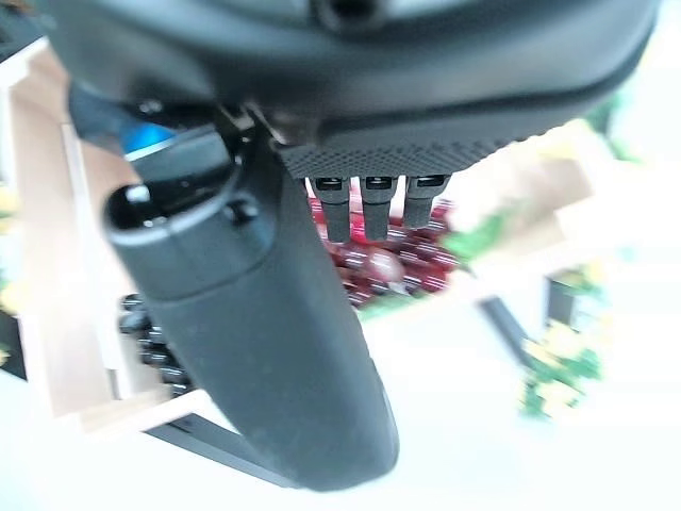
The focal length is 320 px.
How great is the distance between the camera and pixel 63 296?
27.6 cm

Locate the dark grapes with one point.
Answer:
(148, 331)

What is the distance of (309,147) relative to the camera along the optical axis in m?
0.07

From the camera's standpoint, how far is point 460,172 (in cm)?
28.7

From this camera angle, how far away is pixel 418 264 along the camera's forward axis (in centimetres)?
28.9

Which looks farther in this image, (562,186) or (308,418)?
(562,186)

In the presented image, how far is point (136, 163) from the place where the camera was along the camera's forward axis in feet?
0.17

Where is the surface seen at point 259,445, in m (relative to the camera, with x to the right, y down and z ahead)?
(-0.019, 0.044, 0.078)

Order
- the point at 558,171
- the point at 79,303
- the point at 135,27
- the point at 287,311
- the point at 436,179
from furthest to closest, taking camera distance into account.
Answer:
the point at 79,303 > the point at 558,171 > the point at 436,179 > the point at 287,311 > the point at 135,27

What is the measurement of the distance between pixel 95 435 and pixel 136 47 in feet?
1.01

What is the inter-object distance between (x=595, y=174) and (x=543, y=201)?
0.04 meters

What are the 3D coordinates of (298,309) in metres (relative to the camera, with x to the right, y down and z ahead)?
(-0.008, 0.009, 0.063)

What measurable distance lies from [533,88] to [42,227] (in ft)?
1.21

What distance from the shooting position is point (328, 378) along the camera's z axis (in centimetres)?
7.1

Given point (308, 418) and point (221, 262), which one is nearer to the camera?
point (221, 262)

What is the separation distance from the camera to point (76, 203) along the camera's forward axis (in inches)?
12.35

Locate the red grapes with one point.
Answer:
(388, 267)

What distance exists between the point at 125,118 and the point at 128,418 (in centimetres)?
30.6

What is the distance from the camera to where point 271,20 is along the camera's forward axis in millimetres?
39
